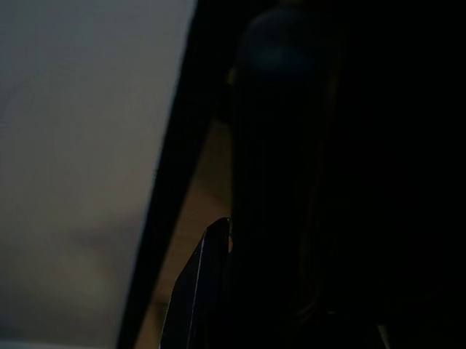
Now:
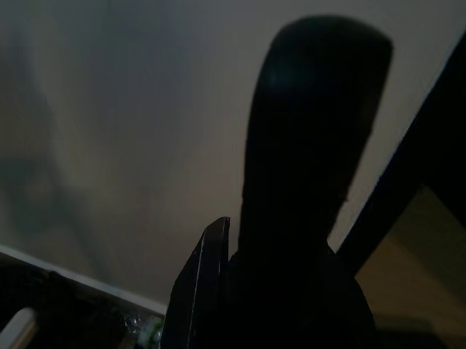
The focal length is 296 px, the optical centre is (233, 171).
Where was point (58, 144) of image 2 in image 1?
out of view
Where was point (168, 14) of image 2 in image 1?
out of view
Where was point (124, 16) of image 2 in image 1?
out of view
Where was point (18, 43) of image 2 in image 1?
out of view
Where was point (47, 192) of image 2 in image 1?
out of view
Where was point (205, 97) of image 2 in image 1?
out of view
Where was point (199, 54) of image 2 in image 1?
out of view
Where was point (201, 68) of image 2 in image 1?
out of view
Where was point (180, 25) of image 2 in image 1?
out of view
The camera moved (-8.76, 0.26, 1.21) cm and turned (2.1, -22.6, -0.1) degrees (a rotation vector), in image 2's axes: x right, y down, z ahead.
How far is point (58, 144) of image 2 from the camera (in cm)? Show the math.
Same point in image 1: out of view, so can't triangulate
Estimated depth ≈ 38.4 cm
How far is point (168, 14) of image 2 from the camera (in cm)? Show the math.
Same point in image 1: out of view, so can't triangulate
Estimated depth ≈ 25.1 cm
